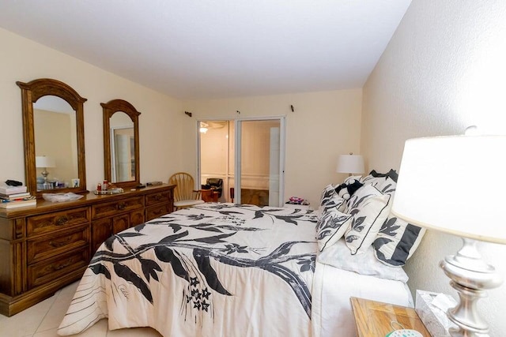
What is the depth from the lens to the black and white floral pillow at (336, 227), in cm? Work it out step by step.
Edge pixels: (341, 211), (319, 252)
True size parallel to the image plane ≈ 29.0 cm
Size in pixels = √((341 - 319)² + (252 - 211)²) = 47 px
Focal length ≈ 230 px
Distance = focal length · true size / size in pixels = 230 · 29.0 / 47 = 141.9 cm
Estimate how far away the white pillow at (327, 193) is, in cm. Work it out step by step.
Edge pixels: (320, 201), (335, 186)
True size parallel to the image plane ≈ 22.9 cm
Size in pixels = √((335 - 320)² + (201 - 186)²) = 21 px
Distance = focal length · true size / size in pixels = 230 · 22.9 / 21 = 250.8 cm
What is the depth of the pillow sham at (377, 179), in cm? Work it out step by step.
Edge pixels: (362, 180), (397, 179)
True size parallel to the image plane ≈ 29.4 cm
Size in pixels = √((397 - 362)² + (180 - 179)²) = 35 px
Distance = focal length · true size / size in pixels = 230 · 29.4 / 35 = 193.2 cm
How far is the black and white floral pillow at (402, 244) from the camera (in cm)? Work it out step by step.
Edge pixels: (406, 222), (384, 263)
True size parallel to the image plane ≈ 25.3 cm
Size in pixels = √((406 - 384)² + (263 - 222)²) = 47 px
Distance = focal length · true size / size in pixels = 230 · 25.3 / 47 = 123.8 cm
